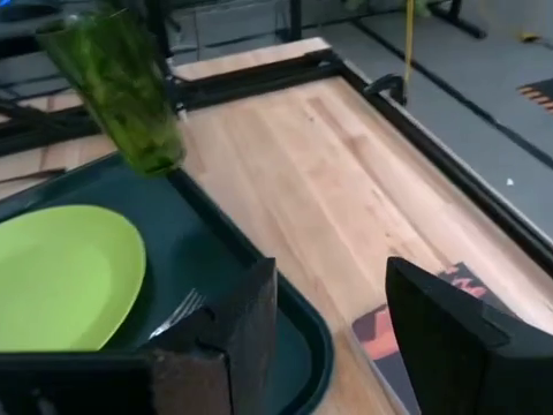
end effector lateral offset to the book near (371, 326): Right 57 mm
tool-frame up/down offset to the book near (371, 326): Down 184 mm
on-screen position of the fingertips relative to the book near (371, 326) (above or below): Above
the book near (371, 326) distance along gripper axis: 207 mm
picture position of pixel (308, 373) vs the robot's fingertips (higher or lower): Lower
